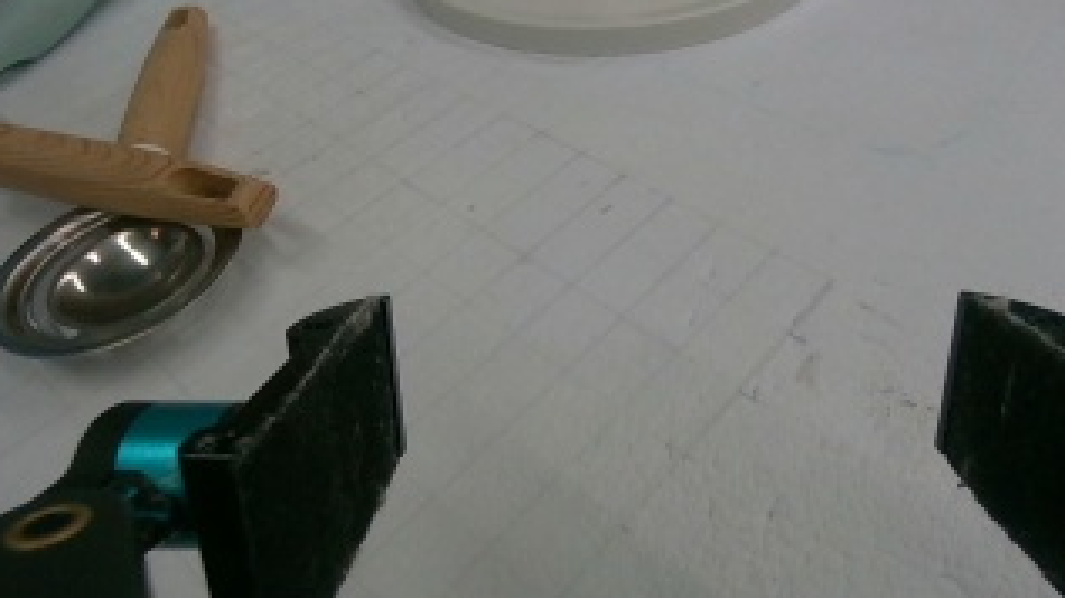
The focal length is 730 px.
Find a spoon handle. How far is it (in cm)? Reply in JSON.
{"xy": [115, 179], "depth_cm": 21.6}
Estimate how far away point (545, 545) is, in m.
0.165
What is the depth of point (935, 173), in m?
0.237
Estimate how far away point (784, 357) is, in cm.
19.4
